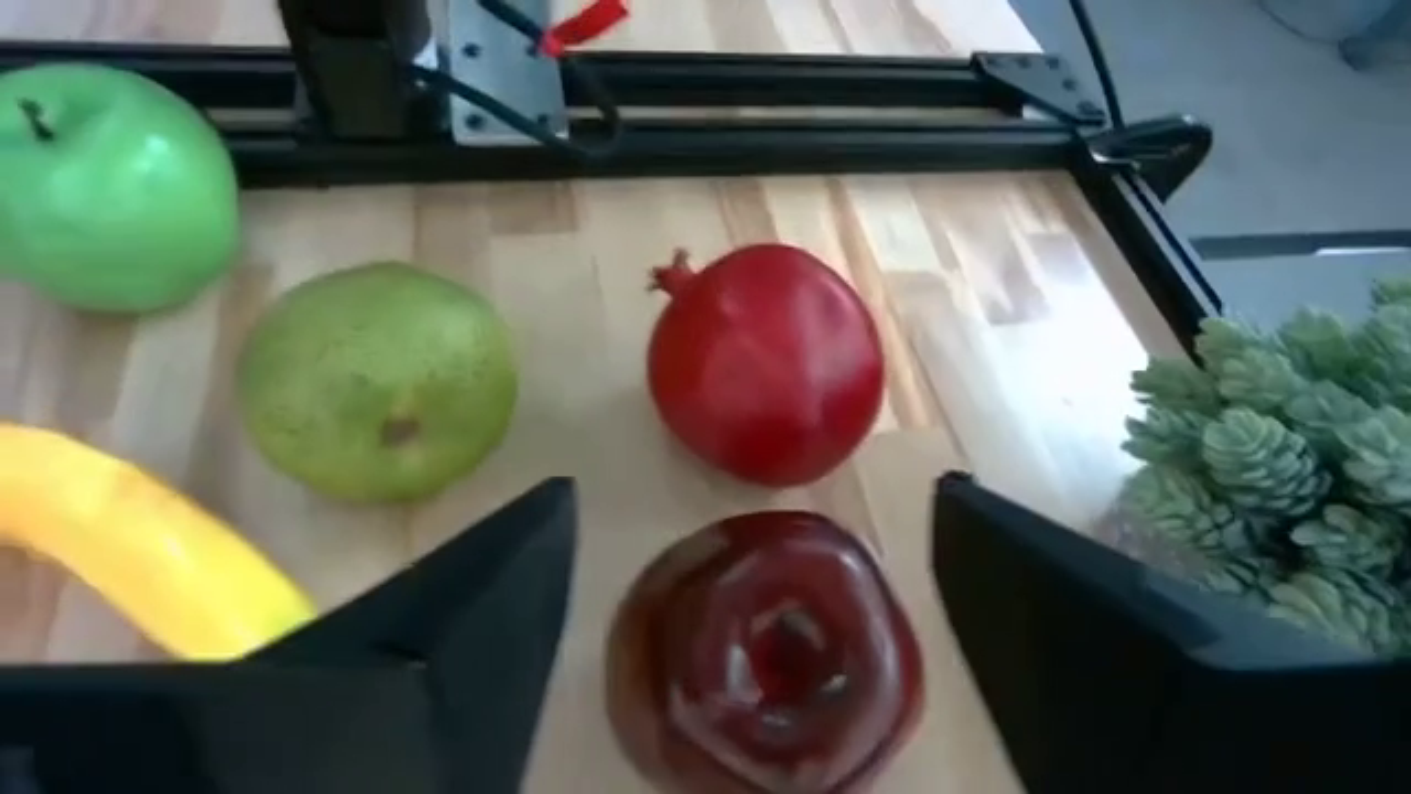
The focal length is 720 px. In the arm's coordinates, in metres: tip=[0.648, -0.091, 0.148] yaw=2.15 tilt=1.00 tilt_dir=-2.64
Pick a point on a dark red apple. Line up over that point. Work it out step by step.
Dark red apple: at (761, 640)
Going straight down, the gripper lands at: (717, 627)
Error right in the image ≈ 0.010 m
Error up in the image ≈ -0.003 m
Image right, in the arm's axes = (cos(yaw), sin(yaw)) = (cos(2.15), sin(2.15)) = (-0.547, 0.837)
Image up, in the arm's axes = (-sin(yaw), cos(yaw)) = (-0.837, -0.547)
Move = error right * image right + error up * image up = 0.010 * (-0.547, 0.837) + (-0.003) * (-0.837, -0.547) = (-0.003, 0.010) m
New position = tip + move = (0.648, -0.091) + (-0.003, 0.010) = (0.645, -0.081) m
Length of the move = sqrt((-0.003)^2 + 0.010^2) = 0.010 m
Lined up to begin with (within 0.02 m)? 0.010 < 0.02, so yes
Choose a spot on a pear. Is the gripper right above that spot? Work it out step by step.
Pear: at (375, 367)
Going straight down, the gripper lands at: (717, 627)
Error right in the image ≈ -0.093 m
Error up in the image ≈ 0.072 m
Image right, in the arm's axes = (cos(yaw), sin(yaw)) = (cos(2.15), sin(2.15)) = (-0.547, 0.837)
Image up, in the arm's axes = (-sin(yaw), cos(yaw)) = (-0.837, -0.547)
Move = error right * image right + error up * image up = -0.093 * (-0.547, 0.837) + 0.072 * (-0.837, -0.547) = (-0.009, -0.117) m
New position = tip + move = (0.648, -0.091) + (-0.009, -0.117) = (0.639, -0.208) m
Length of the move = sqrt((-0.009)^2 + (-0.117)^2) = 0.117 m
Lined up (within 0.02 m)? 0.117 >= 0.02, so no
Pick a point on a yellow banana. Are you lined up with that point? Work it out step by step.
Yellow banana: at (91, 510)
Going straight down, the gripper lands at: (717, 627)
Error right in the image ≈ -0.166 m
Error up in the image ≈ 0.037 m
Image right, in the arm's axes = (cos(yaw), sin(yaw)) = (cos(2.15), sin(2.15)) = (-0.547, 0.837)
Image up, in the arm's axes = (-sin(yaw), cos(yaw)) = (-0.837, -0.547)
Move = error right * image right + error up * image up = -0.166 * (-0.547, 0.837) + 0.037 * (-0.837, -0.547) = (0.060, -0.159) m
New position = tip + move = (0.648, -0.091) + (0.060, -0.159) = (0.708, -0.250) m
Length of the move = sqrt(0.060^2 + (-0.159)^2) = 0.170 m
Lined up (within 0.02 m)? 0.170 >= 0.02, so no
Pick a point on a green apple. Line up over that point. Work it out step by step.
Green apple: at (120, 197)
Going straight down, the gripper lands at: (717, 627)
Error right in the image ≈ -0.190 m
Error up in the image ≈ 0.133 m
Image right, in the arm's axes = (cos(yaw), sin(yaw)) = (cos(2.15), sin(2.15)) = (-0.547, 0.837)
Image up, in the arm's axes = (-sin(yaw), cos(yaw)) = (-0.837, -0.547)
Move = error right * image right + error up * image up = -0.190 * (-0.547, 0.837) + 0.133 * (-0.837, -0.547) = (-0.007, -0.232) m
New position = tip + move = (0.648, -0.091) + (-0.007, -0.232) = (0.641, -0.323) m
Length of the move = sqrt((-0.007)^2 + (-0.232)^2) = 0.232 m
Lined up to begin with (within 0.02 m)? 0.232 >= 0.02, so no
